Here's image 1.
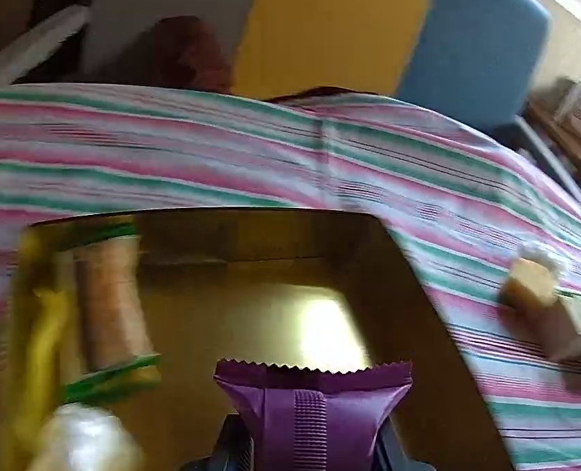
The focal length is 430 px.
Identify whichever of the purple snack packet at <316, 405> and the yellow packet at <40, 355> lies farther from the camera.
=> the yellow packet
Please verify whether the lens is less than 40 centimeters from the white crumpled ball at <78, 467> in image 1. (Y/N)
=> Y
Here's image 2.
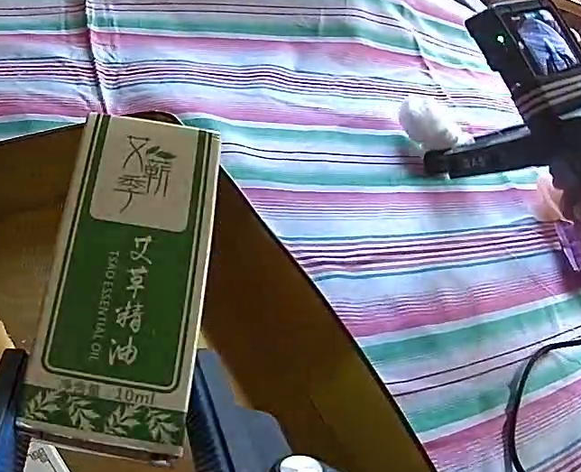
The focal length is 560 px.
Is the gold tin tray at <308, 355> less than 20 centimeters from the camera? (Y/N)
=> N
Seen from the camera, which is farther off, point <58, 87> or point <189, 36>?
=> point <189, 36>
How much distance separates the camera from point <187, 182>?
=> ~11.6 centimeters
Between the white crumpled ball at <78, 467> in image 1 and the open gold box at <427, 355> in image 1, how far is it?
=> ~23.8 centimeters
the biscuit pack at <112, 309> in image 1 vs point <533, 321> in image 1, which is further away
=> point <533, 321> in image 1
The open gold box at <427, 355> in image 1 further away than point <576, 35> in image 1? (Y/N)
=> N
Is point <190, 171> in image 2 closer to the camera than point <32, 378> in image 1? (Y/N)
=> Y
